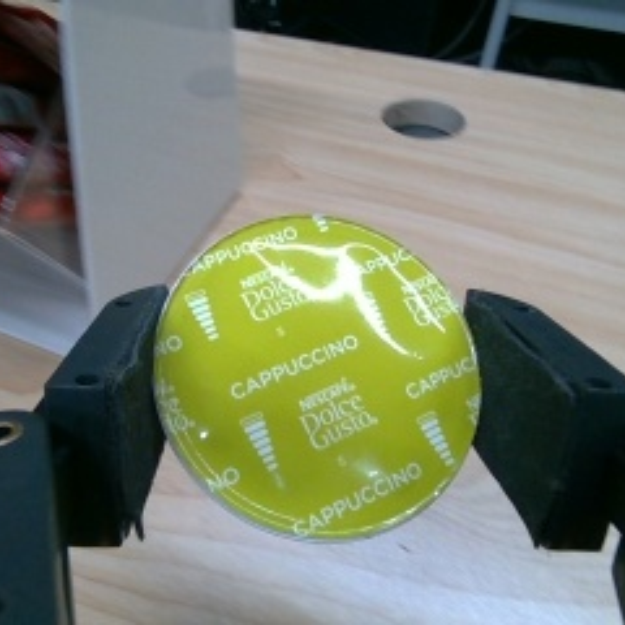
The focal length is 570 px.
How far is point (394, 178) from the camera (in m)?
0.298
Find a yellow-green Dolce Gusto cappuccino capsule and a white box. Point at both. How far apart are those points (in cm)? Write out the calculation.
Yellow-green Dolce Gusto cappuccino capsule: at (319, 384), depth ≈ 7.7 cm
White box: at (19, 279), depth ≈ 24.5 cm
Difference in the image plane ≈ 11.8 cm
Depth difference = 24.5 − 7.7 = 16.8 cm
Total distance = √(difference in the image plane² + depth difference²) = √(11.8² + 16.8²) = 20.5 cm
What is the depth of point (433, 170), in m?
0.302
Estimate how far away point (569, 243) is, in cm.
26.0
